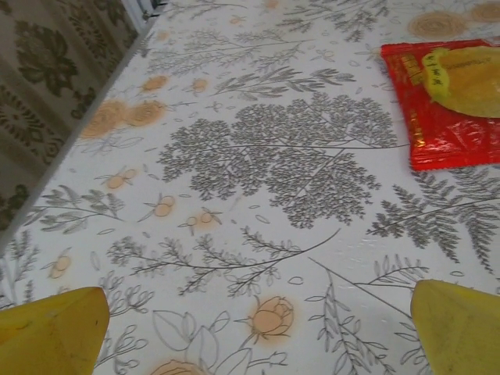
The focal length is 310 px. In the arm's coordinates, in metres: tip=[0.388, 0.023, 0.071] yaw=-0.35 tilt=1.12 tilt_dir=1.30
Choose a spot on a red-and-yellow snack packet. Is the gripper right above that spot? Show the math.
Red-and-yellow snack packet: pixel (449, 101)
Spot straight below the gripper: (279, 337)
Offset right in the picture ≈ 0.106 m
Offset up in the picture ≈ 0.110 m
Picture right, in the arm's axes = (cos(yaw), sin(yaw)) = (cos(-0.35), sin(-0.35)) = (0.939, -0.343)
Picture up, in the arm's axes = (-sin(yaw), cos(yaw)) = (0.343, 0.939)
Move = offset right · picture right + offset up · picture up = 0.106 · (0.939, -0.343) + 0.110 · (0.343, 0.939) = (0.137, 0.067) m
Goal = tip + move = (0.388, 0.023) + (0.137, 0.067) = (0.525, 0.090) m
Length of the move = √(0.137² + 0.067²) = 0.153 m
Lined up (within 0.02 m)? 0.153 ≥ 0.02, so no
